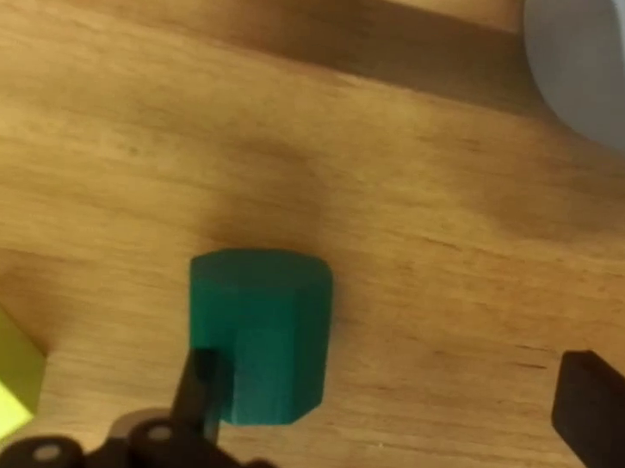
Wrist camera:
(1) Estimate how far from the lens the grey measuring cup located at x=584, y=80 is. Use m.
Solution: 0.139 metres.
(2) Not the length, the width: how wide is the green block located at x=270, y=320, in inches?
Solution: 1.5 inches.
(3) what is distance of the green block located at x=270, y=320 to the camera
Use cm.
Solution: 15.5 centimetres.
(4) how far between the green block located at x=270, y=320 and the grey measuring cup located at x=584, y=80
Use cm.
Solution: 8.9 centimetres.
